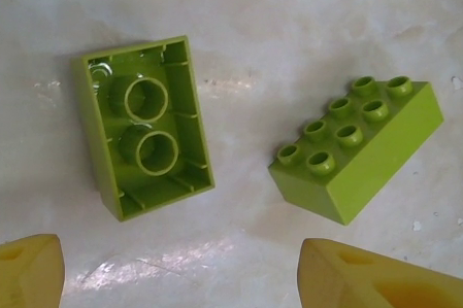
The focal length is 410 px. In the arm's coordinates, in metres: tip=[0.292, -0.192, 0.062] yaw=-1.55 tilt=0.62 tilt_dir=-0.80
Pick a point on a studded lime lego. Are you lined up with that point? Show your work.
Studded lime lego: pixel (358, 147)
Going straight down, the gripper lands at: (138, 224)
Error right in the image ≈ 0.080 m
Error up in the image ≈ 0.019 m
Image right, in the arm's axes = (cos(yaw), sin(yaw)) = (cos(-1.55), sin(-1.55)) = (0.021, -1.000)
Image up, in the arm's axes = (-sin(yaw), cos(yaw)) = (1.000, 0.021)
Move = error right × image right + error up × image up = 0.080 × (0.021, -1.000) + 0.019 × (1.000, 0.021) = (0.021, -0.080) m
Goal = tip + move = (0.292, -0.192) + (0.021, -0.080) = (0.313, -0.272) m
Length of the move = √(0.021² + (-0.080)²) = 0.083 m
Lined up (within 0.02 m)? 0.083 ≥ 0.02, so no
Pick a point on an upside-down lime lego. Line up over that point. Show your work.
Upside-down lime lego: pixel (146, 127)
Going straight down, the gripper lands at: (138, 224)
Error right in the image ≈ 0.006 m
Error up in the image ≈ 0.028 m
Image right, in the arm's axes = (cos(yaw), sin(yaw)) = (cos(-1.55), sin(-1.55)) = (0.021, -1.000)
Image up, in the arm's axes = (-sin(yaw), cos(yaw)) = (1.000, 0.021)
Move = error right × image right + error up × image up = 0.006 × (0.021, -1.000) + 0.028 × (1.000, 0.021) = (0.028, -0.005) m
Goal = tip + move = (0.292, -0.192) + (0.028, -0.005) = (0.320, -0.197) m
Length of the move = √(0.028² + (-0.005)²) = 0.028 m
Lined up to begin with (within 0.02 m)? 0.028 ≥ 0.02, so no
